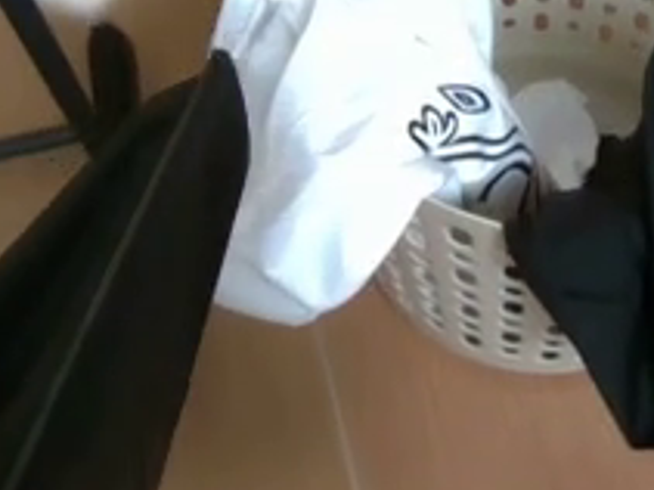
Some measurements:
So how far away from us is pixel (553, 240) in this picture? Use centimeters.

Depth: 50.5 cm.

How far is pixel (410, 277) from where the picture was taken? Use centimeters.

Close to 72.8 cm.

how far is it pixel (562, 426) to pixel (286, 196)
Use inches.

About 15.2 in apart.

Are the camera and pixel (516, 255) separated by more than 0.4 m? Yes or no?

yes

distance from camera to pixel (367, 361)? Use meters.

Pixel (367, 361) sits about 0.869 m away.

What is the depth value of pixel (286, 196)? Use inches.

Looks like 21.5 in.

